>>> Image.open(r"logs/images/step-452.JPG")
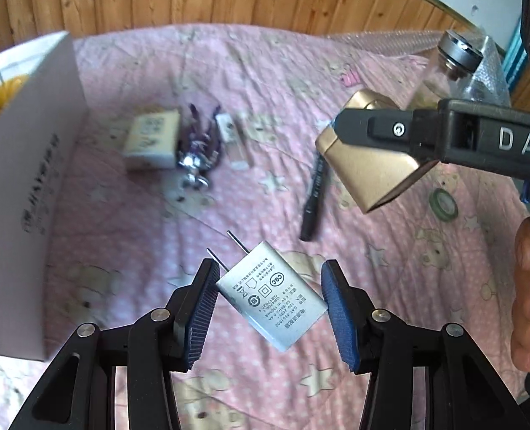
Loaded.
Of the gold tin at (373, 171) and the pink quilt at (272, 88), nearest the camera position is the gold tin.
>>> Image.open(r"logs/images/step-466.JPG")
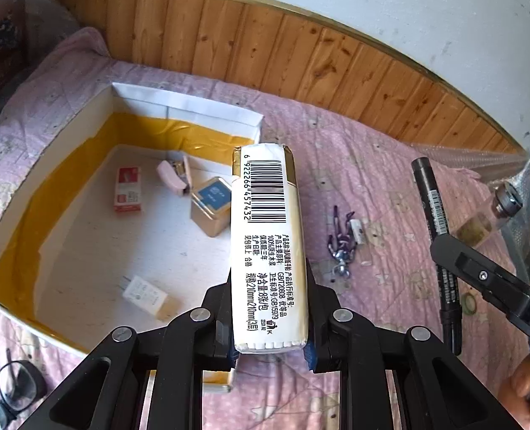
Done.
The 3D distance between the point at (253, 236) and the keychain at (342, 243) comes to 310 millimetres.
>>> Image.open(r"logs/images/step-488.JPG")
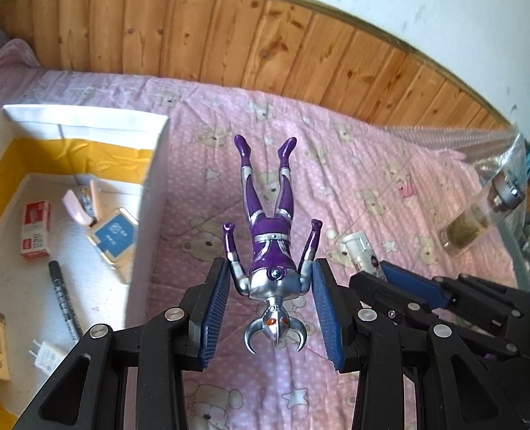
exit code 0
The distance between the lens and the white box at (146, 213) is 169 millimetres.
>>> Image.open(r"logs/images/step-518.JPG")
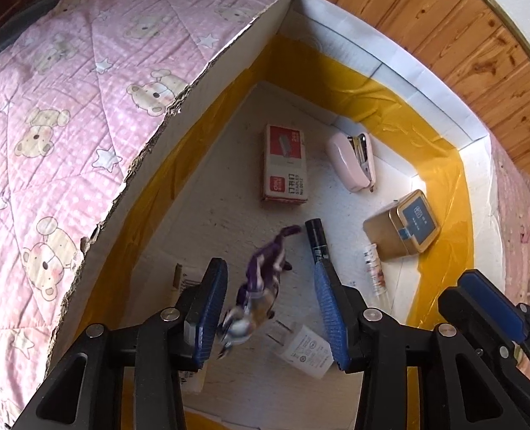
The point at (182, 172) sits 147 millimetres from the camera.
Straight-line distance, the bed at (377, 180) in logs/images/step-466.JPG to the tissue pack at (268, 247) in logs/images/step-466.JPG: 493 millimetres.
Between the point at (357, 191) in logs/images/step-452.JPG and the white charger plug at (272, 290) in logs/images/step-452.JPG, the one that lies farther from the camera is the point at (357, 191) in logs/images/step-452.JPG.
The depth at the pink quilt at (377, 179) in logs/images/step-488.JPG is 452 millimetres.
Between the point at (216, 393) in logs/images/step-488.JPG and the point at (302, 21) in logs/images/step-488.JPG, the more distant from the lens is the point at (302, 21) in logs/images/step-488.JPG.
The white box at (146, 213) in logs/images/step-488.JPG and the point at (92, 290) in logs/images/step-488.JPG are 130 millimetres apart.
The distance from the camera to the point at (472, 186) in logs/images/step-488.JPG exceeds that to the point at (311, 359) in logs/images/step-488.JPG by 338 millimetres.
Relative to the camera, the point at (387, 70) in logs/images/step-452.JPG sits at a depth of 478 millimetres.
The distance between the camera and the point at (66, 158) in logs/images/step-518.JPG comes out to 175 millimetres.
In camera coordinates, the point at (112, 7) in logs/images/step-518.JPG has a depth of 228 millimetres.
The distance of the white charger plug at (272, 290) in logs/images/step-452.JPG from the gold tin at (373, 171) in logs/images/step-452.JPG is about 75 millimetres.
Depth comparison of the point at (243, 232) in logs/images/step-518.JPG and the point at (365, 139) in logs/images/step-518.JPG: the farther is the point at (365, 139) in logs/images/step-518.JPG.
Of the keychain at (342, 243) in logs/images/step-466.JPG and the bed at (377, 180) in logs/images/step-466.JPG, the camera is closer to the keychain.
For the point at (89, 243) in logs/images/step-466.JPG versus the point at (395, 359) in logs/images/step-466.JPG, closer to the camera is the point at (395, 359) in logs/images/step-466.JPG.
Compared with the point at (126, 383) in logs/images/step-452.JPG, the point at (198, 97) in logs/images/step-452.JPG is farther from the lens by 167 millimetres.
